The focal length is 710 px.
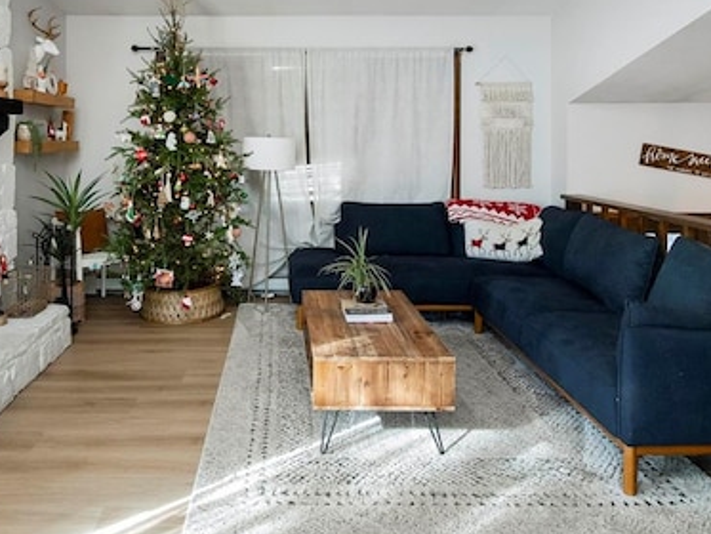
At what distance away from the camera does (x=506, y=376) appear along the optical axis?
3821 millimetres

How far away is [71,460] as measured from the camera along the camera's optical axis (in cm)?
272

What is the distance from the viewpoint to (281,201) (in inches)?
221

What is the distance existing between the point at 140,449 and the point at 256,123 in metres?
3.36

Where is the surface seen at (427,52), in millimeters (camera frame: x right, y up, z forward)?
(570, 1703, 5638)

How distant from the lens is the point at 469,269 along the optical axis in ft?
15.9

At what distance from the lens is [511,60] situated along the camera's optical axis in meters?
5.74

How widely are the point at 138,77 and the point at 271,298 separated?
6.64 feet

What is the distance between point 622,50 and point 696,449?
286 cm

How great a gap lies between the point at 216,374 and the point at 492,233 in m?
2.35

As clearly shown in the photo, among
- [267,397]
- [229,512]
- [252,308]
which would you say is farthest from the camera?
[252,308]

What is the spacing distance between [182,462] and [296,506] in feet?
1.82

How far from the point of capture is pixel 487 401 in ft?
11.4

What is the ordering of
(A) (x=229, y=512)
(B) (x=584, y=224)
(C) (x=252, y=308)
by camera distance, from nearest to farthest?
1. (A) (x=229, y=512)
2. (B) (x=584, y=224)
3. (C) (x=252, y=308)

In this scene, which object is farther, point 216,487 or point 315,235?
point 315,235

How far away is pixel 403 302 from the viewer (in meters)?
3.77

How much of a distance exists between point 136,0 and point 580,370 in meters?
4.16

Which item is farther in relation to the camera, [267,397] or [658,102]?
[658,102]

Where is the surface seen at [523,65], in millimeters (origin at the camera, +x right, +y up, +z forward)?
(1339, 1617, 5758)

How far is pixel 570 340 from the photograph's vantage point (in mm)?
3109

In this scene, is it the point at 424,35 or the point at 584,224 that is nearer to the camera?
the point at 584,224

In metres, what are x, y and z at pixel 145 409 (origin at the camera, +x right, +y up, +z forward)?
(-0.97, -0.65, 3.27)

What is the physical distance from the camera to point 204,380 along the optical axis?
3.68 meters
